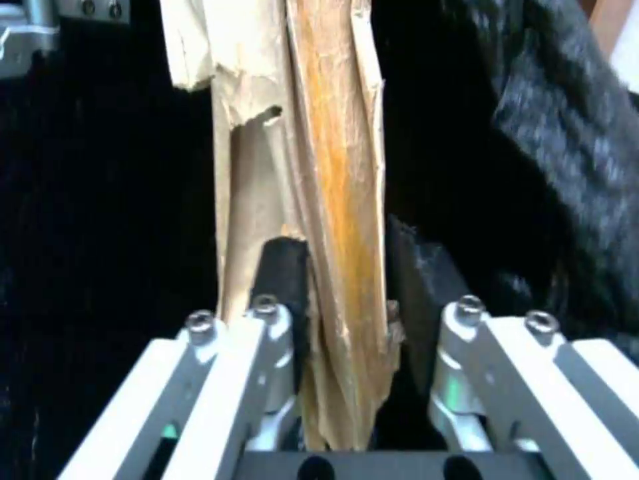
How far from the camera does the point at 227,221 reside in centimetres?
12.0

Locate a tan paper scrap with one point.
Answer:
(312, 167)

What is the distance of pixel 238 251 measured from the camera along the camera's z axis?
0.12m
